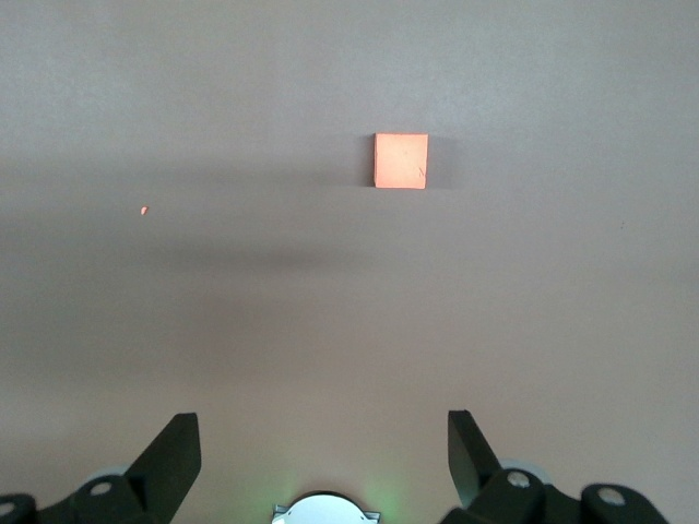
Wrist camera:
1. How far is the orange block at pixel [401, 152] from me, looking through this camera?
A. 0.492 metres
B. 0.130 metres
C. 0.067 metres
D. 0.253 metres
A
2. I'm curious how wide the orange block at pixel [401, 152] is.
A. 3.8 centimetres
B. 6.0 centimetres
B
